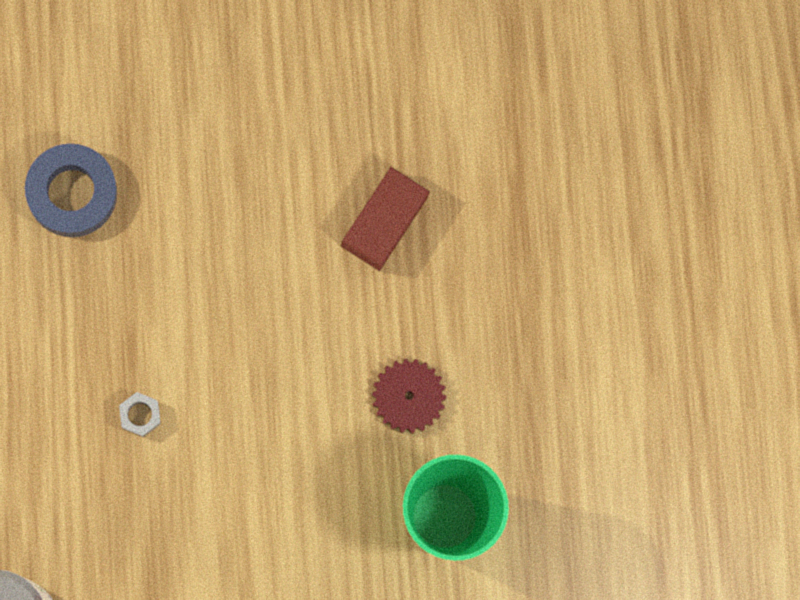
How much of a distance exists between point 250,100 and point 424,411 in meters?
0.246

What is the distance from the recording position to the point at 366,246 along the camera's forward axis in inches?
66.56

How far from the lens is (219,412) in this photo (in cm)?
169.3

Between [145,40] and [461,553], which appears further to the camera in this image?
[145,40]

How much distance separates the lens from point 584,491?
1.701 m

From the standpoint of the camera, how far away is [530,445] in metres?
1.703

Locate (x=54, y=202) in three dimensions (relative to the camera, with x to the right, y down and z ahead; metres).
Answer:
(-0.235, -0.066, 1.708)

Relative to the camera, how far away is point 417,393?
1694 mm

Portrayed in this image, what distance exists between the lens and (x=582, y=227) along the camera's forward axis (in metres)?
1.728

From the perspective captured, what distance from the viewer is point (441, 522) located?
1688mm

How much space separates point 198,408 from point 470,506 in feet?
0.640

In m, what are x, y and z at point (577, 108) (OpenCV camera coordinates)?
(0.123, -0.133, 1.741)

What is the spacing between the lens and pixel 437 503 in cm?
168.9

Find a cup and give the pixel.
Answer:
(455,507)

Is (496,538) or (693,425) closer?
(496,538)

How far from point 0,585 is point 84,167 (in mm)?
305

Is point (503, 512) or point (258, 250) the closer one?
point (503, 512)

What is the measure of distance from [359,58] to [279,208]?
0.392ft
